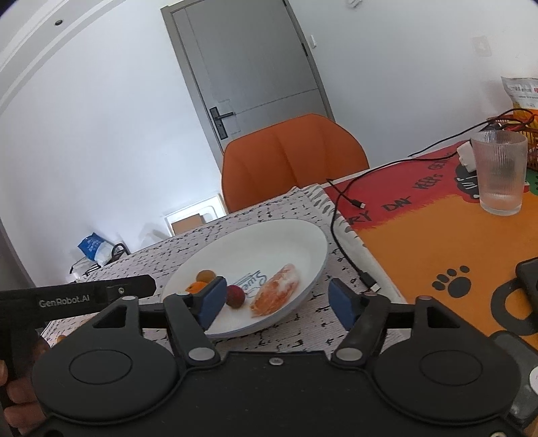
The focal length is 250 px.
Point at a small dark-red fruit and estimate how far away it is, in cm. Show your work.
Location: (234, 295)
Endpoints: (235, 309), (236, 285)
Span in the image = sqrt((236 - 235)^2 + (309 - 285)^2) = 24 px
Physical span: about 2.6 cm
Distance from the camera = focal length * physical span / span in the image = 250 * 2.6 / 24 = 27.1 cm
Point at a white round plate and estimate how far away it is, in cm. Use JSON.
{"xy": [303, 242], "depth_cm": 30.1}
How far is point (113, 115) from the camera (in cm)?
145.0
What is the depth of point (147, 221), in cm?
177.1
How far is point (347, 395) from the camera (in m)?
0.042
